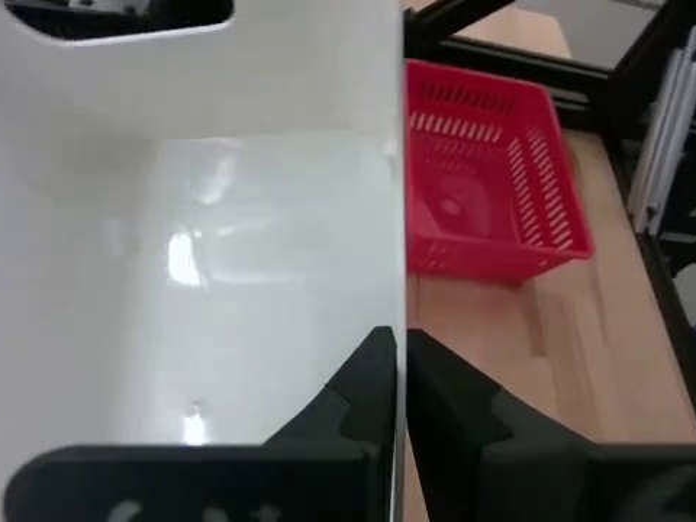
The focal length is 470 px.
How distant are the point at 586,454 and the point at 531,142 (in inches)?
13.81

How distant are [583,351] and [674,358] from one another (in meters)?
0.069

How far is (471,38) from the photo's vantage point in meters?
0.417

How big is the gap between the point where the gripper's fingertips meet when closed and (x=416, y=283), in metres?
0.194

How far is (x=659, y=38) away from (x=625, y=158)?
0.094m

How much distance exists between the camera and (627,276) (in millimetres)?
338

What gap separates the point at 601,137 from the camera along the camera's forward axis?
1.368 ft

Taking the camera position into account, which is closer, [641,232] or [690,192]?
[641,232]

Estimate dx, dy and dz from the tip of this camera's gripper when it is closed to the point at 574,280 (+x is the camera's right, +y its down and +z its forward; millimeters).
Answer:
(148, -6, 218)

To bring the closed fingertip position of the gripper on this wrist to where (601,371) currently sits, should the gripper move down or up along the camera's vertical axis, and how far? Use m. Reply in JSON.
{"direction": "down", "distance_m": 0.050}

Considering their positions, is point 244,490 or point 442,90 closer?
point 244,490

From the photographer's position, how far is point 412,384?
0.289 feet

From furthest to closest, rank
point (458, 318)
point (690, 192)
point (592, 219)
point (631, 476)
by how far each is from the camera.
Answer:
point (690, 192), point (592, 219), point (458, 318), point (631, 476)

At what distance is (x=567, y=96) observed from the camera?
418 millimetres

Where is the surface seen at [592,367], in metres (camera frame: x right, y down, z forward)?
(0.155, 0.068, 0.293)

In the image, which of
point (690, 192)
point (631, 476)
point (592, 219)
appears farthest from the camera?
point (690, 192)

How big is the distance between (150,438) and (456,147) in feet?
0.963

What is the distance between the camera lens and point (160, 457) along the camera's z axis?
35 millimetres

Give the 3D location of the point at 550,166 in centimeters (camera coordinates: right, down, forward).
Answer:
(14.0, -6.6, 32.1)

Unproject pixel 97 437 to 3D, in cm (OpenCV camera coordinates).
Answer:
(-11.0, 7.7, 20.6)

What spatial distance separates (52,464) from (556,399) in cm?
29.1

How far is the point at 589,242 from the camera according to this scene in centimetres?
26.8

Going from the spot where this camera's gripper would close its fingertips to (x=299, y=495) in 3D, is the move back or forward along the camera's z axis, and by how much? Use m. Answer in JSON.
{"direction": "back", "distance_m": 0.074}

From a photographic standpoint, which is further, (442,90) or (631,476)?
(442,90)

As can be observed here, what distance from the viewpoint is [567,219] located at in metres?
0.291

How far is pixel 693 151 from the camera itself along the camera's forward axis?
16.91 inches

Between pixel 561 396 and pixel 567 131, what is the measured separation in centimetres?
24.8
